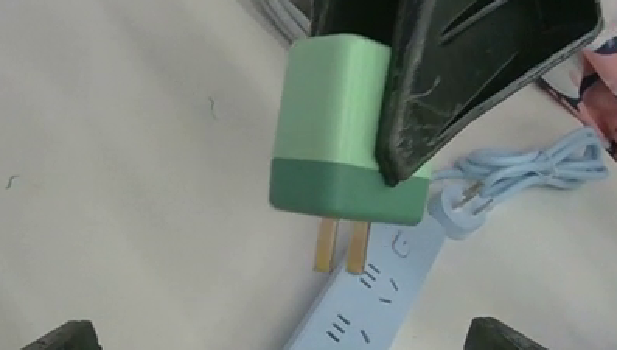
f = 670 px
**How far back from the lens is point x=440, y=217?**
Its depth is about 45.1cm.

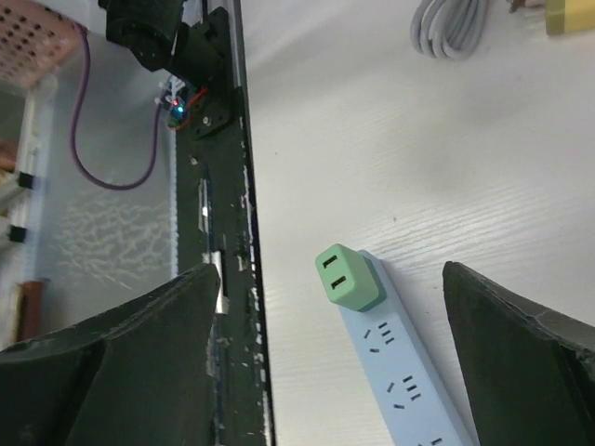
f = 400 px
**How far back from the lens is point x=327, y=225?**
Its depth is about 38.7cm.

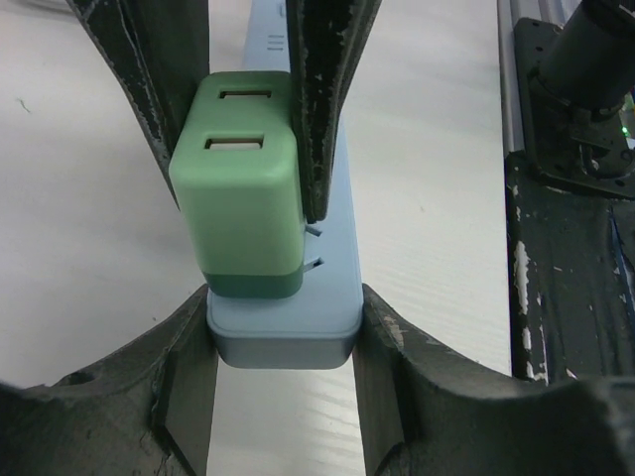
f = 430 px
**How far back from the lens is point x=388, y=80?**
Its depth is about 32.5cm.

